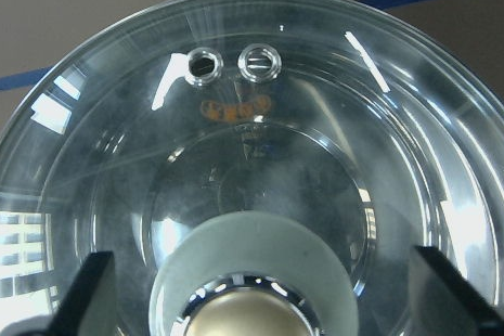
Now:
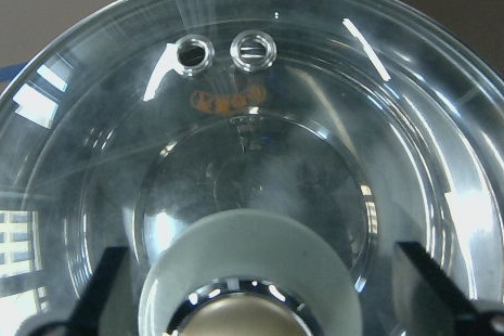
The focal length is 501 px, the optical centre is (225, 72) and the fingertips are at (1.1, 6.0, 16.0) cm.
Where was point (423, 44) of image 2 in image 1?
[419, 59]
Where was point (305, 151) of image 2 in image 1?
[306, 158]
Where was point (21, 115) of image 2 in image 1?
[37, 122]
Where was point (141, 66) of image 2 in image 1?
[154, 76]
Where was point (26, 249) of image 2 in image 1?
[39, 250]
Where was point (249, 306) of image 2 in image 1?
[253, 300]
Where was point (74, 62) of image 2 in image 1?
[89, 72]
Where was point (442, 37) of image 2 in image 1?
[437, 52]
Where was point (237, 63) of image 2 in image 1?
[244, 74]
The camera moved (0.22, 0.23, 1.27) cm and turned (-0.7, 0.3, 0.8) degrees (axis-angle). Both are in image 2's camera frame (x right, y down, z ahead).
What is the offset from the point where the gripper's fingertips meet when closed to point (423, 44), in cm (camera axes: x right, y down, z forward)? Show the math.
In image 1: (419, 59)
Lens distortion: small
Without the rotation = (419, 59) rotated by (0.7, -0.3, -0.8) degrees = (416, 50)
Shift in x = 416 - 423 = -7 px, too small to triangulate
Depth: about 18.9 cm
Right of the camera = (x - centre x) * depth / focal length = (423 - 225) * 18.9 / 501 = 7.5 cm
Down from the camera = (y - centre y) * depth / focal length = (44 - 72) * 18.9 / 501 = -1.1 cm
Offset = (right, down, depth) - fingertips = (7.5, -1.1, 18.9) - (1.1, 6.0, 16.0) = (6.4, -7.1, 2.9) cm
Would closing now pinch that exact spot? no
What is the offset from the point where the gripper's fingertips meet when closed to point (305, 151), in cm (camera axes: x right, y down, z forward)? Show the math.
In image 1: (306, 158)
Lens distortion: small
Without the rotation = (306, 158) rotated by (0.7, -0.3, -0.8) degrees = (304, 151)
Shift in x = 304 - 305 = -1 px, too small to triangulate
Depth: about 23.2 cm
Right of the camera = (x - centre x) * depth / focal length = (305 - 225) * 23.2 / 501 = 3.7 cm
Down from the camera = (y - centre y) * depth / focal length = (151 - 72) * 23.2 / 501 = 3.7 cm
Offset = (right, down, depth) - fingertips = (3.7, 3.7, 23.2) - (1.1, 6.0, 16.0) = (2.6, -2.3, 7.2) cm
Would closing now pinch that exact spot? no
